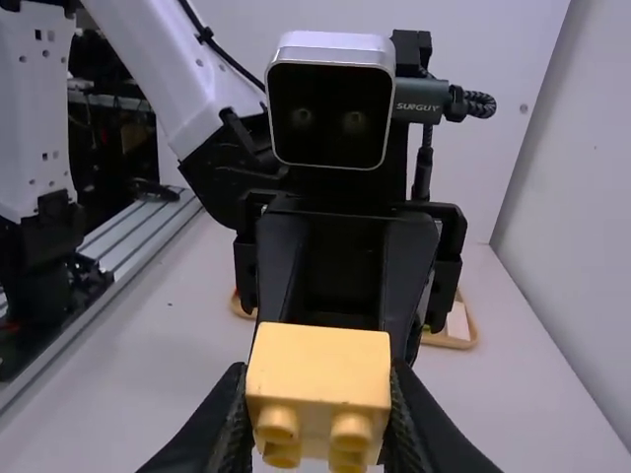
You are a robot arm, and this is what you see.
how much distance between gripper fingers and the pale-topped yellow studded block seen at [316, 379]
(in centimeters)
1.0 centimeters.

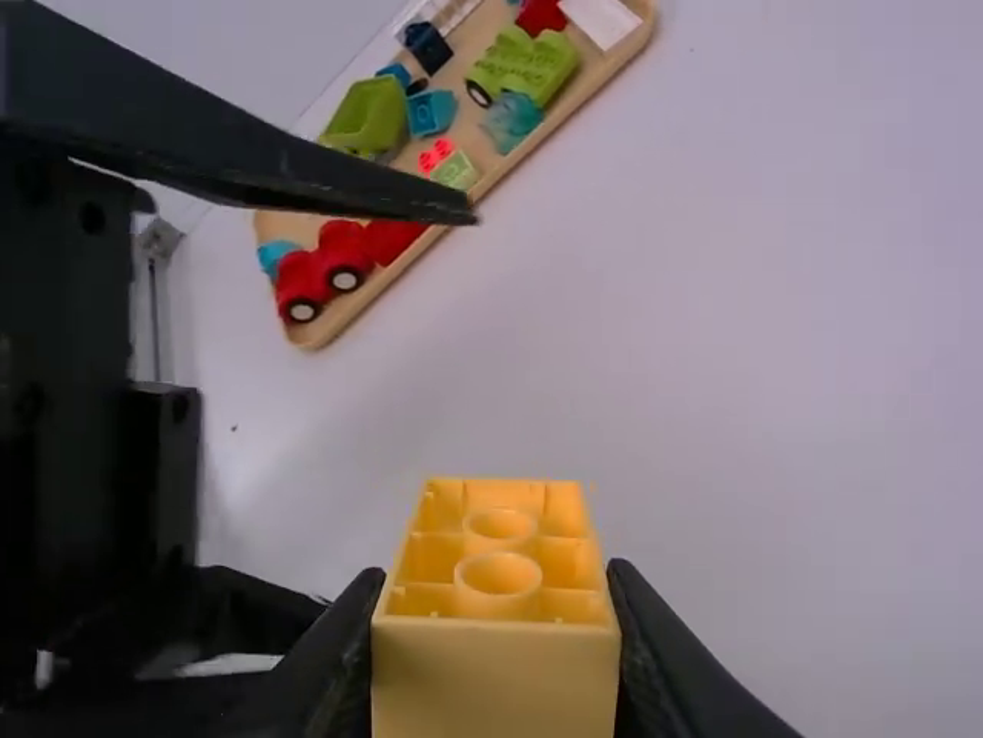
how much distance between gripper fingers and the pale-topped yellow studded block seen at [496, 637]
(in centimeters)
2.1 centimeters.

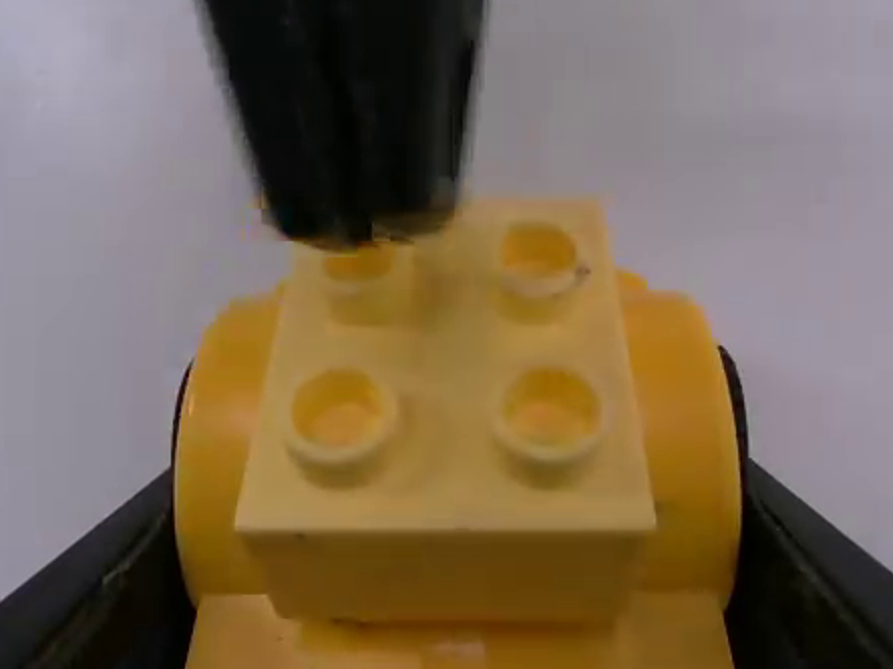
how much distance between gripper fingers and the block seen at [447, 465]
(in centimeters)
3.9 centimeters.

